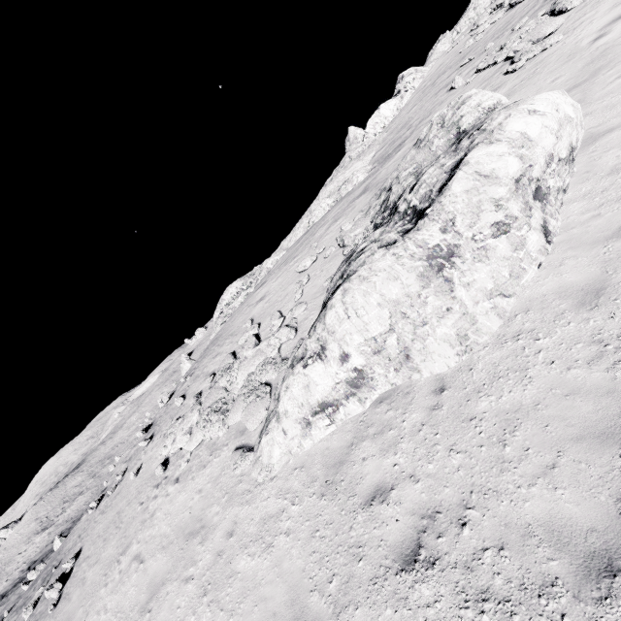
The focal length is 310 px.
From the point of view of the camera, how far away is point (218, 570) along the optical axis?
266 inches

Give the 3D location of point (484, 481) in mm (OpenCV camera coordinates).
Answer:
(2568, 2525, 4578)

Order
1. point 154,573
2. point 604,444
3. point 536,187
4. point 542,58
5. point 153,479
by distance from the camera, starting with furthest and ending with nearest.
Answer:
point 542,58, point 153,479, point 154,573, point 536,187, point 604,444

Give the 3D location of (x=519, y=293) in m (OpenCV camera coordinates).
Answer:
(4.39, -0.36, 6.52)

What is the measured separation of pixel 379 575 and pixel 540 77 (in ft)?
57.3

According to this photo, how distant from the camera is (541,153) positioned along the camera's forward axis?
649 centimetres

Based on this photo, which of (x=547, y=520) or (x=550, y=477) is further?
(x=550, y=477)

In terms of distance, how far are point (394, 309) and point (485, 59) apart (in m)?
19.9

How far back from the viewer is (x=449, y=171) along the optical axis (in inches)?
296

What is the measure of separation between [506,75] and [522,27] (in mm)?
4138

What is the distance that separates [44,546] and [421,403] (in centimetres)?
7063

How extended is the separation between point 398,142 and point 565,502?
2026cm

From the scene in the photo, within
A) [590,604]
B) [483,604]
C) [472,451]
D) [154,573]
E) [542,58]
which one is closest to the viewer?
[590,604]

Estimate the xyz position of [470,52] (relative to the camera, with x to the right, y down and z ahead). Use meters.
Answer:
(11.59, -18.71, 22.55)

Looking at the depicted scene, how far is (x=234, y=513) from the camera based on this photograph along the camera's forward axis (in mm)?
7582

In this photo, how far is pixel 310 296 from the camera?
13.0m

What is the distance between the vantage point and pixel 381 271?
718 cm

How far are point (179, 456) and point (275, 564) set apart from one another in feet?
23.1

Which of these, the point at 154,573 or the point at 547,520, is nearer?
the point at 547,520

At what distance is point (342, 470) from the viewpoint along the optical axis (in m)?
6.42

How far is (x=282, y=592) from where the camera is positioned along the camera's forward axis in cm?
544

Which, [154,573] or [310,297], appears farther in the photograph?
[310,297]

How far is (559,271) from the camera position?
20.6 ft
